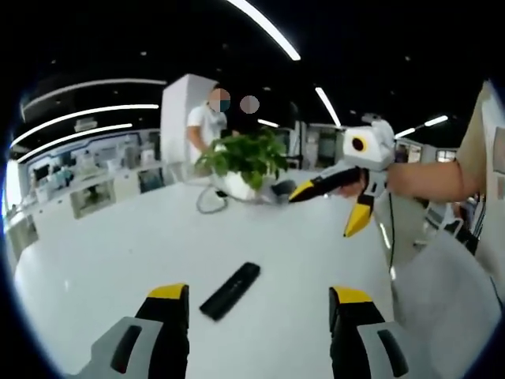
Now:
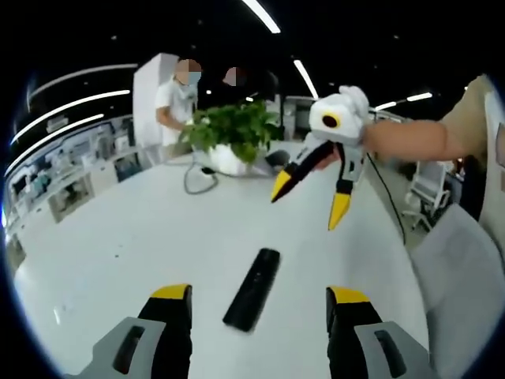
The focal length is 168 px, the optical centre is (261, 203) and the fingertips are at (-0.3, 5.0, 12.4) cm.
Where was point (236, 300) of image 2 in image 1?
[217, 294]
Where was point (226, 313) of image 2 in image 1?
[204, 302]
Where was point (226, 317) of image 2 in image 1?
[203, 305]
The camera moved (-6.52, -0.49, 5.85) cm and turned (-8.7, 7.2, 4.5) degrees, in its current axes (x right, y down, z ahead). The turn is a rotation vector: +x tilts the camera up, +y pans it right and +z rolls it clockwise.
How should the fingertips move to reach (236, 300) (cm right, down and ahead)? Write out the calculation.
Match in image 1: (217, 294)
Lens distortion: too large to triangulate
Depth ≈ 19.9 cm
Right of the camera ≈ -3.4 cm
Down from the camera ≈ 13.1 cm
Offset = (right, down, depth) - fingertips = (-3.4, 13.1, 19.9) - (-0.3, 5.0, 12.4) = (-3.1, 8.1, 7.5) cm
Between the fingers? no
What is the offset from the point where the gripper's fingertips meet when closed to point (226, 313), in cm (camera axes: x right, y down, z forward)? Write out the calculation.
Match in image 1: (204, 302)
Lens distortion: too large to triangulate
Depth ≈ 18.3 cm
Right of the camera ≈ -4.6 cm
Down from the camera ≈ 14.4 cm
Offset = (right, down, depth) - fingertips = (-4.6, 14.4, 18.3) - (-0.3, 5.0, 12.4) = (-4.3, 9.4, 5.9) cm
Between the fingers? no
